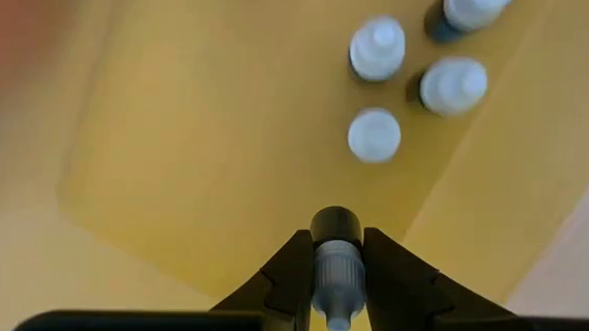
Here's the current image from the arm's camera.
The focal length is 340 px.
> the small bottle near (x=378, y=39) how wide
A: 39 mm
B: 18 mm
B
